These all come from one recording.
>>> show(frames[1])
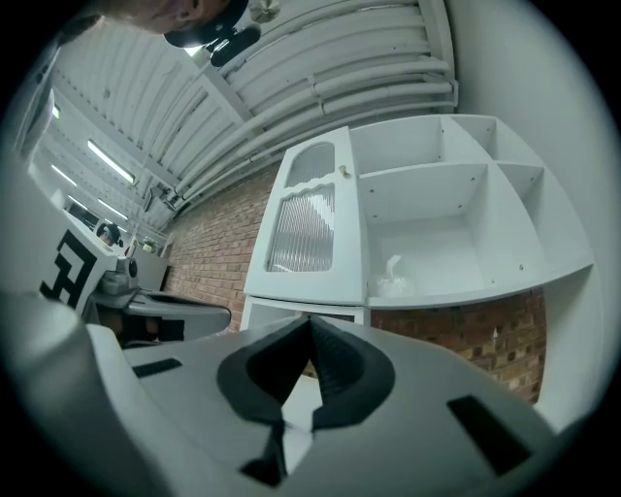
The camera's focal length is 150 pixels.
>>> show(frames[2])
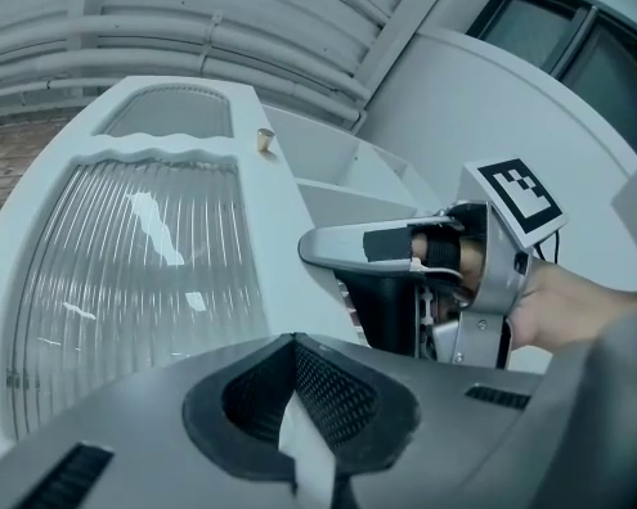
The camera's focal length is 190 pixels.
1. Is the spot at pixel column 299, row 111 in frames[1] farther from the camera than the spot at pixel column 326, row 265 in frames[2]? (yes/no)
Yes.
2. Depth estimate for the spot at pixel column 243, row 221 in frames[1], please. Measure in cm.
107.8
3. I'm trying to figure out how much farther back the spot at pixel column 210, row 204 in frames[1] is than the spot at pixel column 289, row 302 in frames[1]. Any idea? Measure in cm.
137.0
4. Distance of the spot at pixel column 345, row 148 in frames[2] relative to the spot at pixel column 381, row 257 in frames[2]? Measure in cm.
59.4
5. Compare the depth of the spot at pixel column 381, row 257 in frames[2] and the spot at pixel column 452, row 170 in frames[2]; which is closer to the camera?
spot at pixel column 381, row 257 in frames[2]
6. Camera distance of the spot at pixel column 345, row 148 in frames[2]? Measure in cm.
59.0
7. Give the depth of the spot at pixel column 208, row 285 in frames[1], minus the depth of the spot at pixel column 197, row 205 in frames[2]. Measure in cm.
81.4
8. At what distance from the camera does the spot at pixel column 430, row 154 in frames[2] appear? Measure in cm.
95.5
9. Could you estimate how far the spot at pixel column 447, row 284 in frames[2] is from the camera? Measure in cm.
11.3
